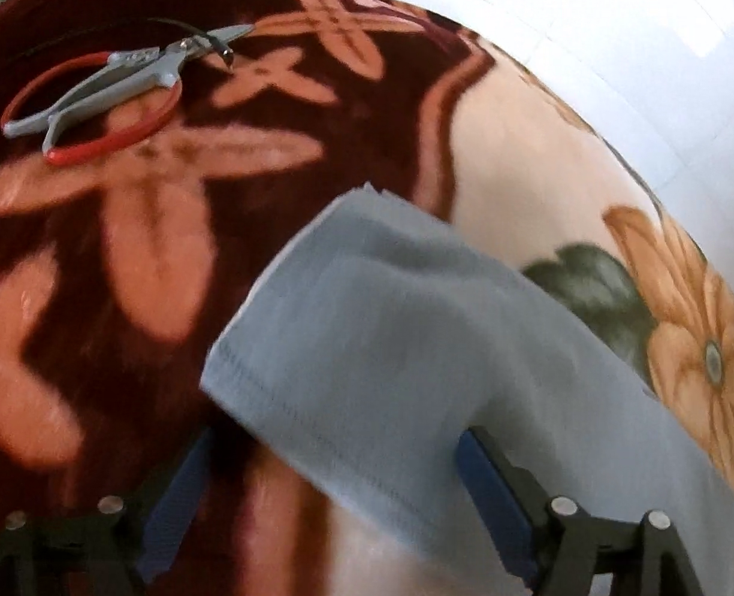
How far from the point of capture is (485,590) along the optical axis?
0.097 metres

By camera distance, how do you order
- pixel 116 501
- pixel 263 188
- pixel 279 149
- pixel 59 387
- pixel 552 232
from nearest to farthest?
pixel 116 501 < pixel 59 387 < pixel 263 188 < pixel 279 149 < pixel 552 232

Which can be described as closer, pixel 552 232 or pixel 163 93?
pixel 163 93

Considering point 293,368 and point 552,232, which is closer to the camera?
point 293,368

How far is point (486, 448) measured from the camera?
0.316ft

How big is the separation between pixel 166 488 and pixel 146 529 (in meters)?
0.015

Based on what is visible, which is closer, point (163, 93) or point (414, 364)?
point (414, 364)

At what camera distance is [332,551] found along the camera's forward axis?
92mm

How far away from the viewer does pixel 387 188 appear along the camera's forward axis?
0.199 meters

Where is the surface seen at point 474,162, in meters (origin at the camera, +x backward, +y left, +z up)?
(-0.245, -0.078, 0.099)

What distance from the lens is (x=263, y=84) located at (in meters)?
0.207

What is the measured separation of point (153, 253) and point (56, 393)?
2.46 inches

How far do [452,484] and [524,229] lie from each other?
183 mm

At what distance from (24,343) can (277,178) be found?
0.435 feet

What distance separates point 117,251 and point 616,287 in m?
0.335

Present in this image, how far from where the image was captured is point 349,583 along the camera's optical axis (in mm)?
87

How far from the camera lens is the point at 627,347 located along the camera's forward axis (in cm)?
22.5

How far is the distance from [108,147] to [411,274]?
152mm

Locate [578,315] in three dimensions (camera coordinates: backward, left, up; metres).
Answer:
(-0.211, -0.138, -0.009)

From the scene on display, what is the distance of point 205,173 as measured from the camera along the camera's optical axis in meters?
0.150

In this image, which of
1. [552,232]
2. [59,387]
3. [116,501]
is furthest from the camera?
[552,232]

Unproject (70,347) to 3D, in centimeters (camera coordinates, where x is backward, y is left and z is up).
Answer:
(-9.2, 9.9, -1.4)

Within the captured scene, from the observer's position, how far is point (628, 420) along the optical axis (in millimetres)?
156
